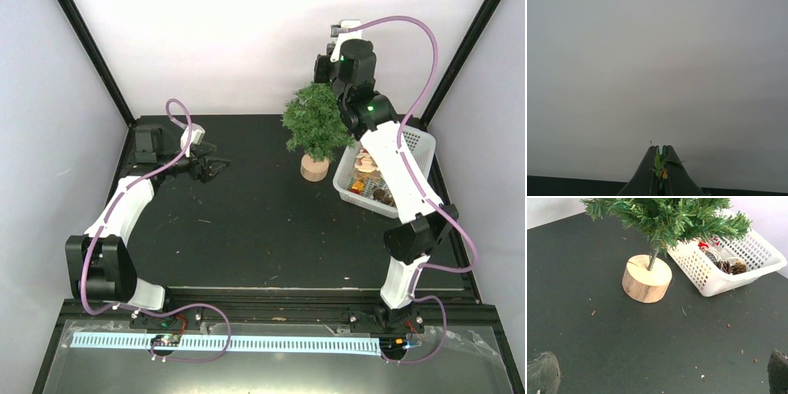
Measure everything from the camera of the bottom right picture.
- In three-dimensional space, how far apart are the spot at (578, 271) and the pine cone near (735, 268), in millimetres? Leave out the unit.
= 391
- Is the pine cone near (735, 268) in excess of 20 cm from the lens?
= Yes
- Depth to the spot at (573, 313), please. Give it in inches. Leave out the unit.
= 15.7
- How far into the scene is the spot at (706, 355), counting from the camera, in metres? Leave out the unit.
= 0.425
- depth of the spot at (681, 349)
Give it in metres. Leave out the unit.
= 0.417
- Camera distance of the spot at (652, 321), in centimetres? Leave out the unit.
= 43.8
